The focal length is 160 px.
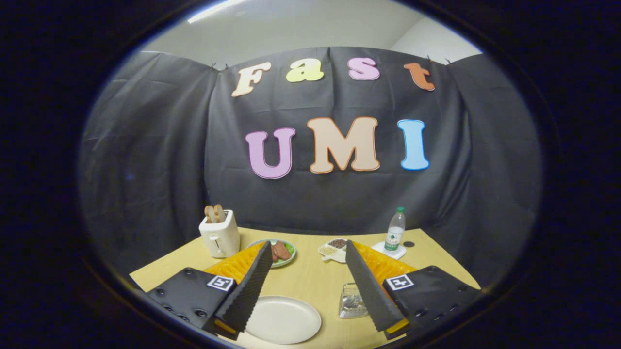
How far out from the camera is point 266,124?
2.672 feet

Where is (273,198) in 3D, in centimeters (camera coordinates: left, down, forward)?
(22.4, 11.0, 85.9)

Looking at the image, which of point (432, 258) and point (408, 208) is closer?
point (432, 258)

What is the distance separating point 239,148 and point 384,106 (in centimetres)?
86.1

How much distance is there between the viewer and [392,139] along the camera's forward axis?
71.5 cm

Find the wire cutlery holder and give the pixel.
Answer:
(350, 301)

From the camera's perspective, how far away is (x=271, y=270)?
465 millimetres

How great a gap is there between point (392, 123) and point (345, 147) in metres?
0.30

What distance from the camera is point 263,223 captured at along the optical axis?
89.2cm

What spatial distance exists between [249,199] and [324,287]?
699 mm

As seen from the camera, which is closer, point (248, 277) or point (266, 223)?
point (248, 277)

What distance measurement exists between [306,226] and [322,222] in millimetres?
97

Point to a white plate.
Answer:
(284,320)

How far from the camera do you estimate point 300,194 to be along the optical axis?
2.726 ft

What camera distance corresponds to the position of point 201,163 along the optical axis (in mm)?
885

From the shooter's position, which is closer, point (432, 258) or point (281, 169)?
point (432, 258)

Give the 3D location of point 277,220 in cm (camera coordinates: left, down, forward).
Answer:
(21.0, 26.5, 87.4)

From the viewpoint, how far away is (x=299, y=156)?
2.645 ft

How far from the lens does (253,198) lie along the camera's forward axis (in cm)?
87.8
